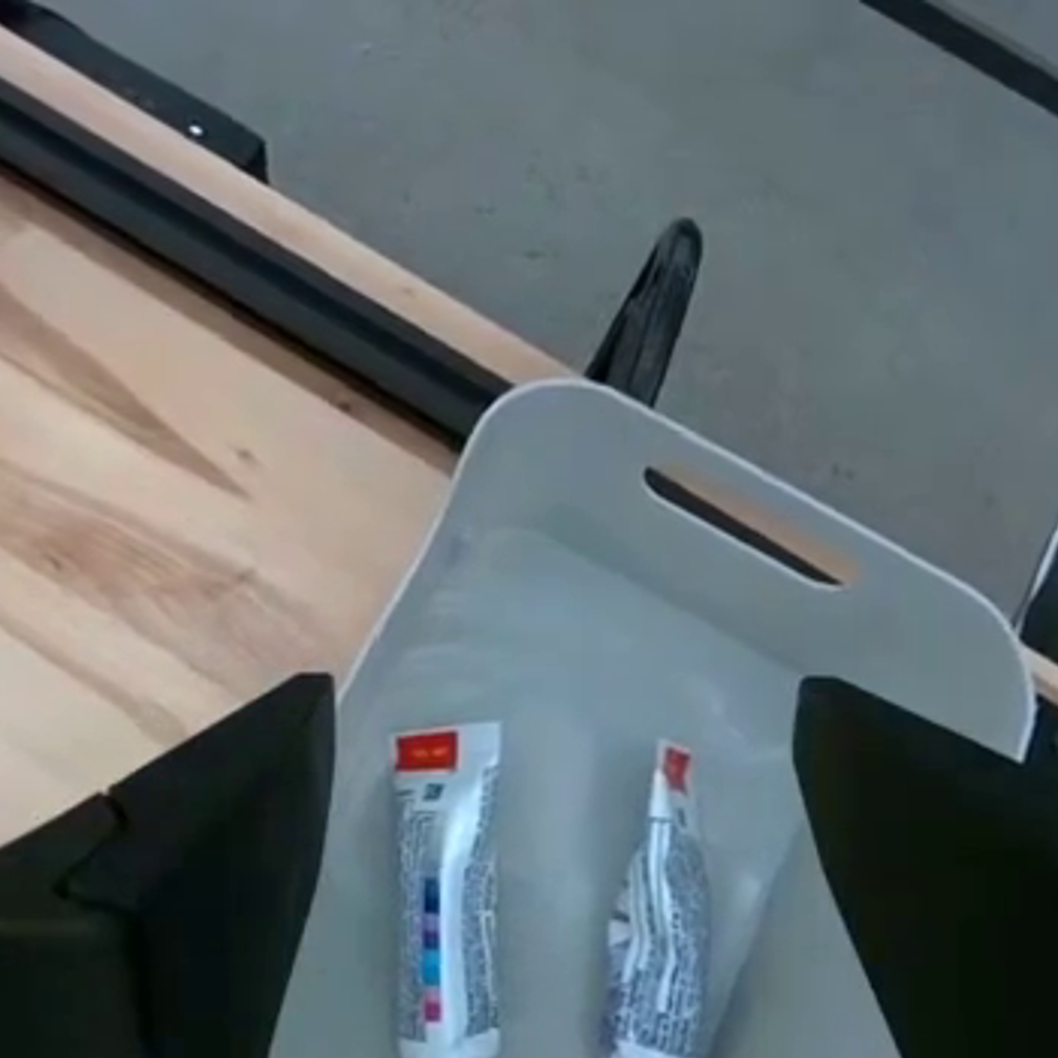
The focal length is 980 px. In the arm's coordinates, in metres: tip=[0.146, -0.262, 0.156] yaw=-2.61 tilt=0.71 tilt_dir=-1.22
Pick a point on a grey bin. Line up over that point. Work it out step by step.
Grey bin: pixel (836, 619)
Where the gripper would land: (425, 808)
Offset right in the image ≈ 0.103 m
Offset up in the image ≈ 0.046 m
Image right, in the arm's axes = (cos(yaw), sin(yaw)) = (cos(-2.61), sin(-2.61)) = (-0.862, -0.507)
Image up, in the arm's axes = (-sin(yaw), cos(yaw)) = (0.507, -0.862)
Move = offset right · image right + offset up · image up = 0.103 · (-0.862, -0.507) + 0.046 · (0.507, -0.862) = (-0.065, -0.092) m
Target = tip + move = (0.146, -0.262) + (-0.065, -0.092) = (0.081, -0.354) m
Length of the move = √((-0.065)² + (-0.092)²) = 0.113 m
Lined up before moving (within 0.02 m)? 0.113 ≥ 0.02, so no
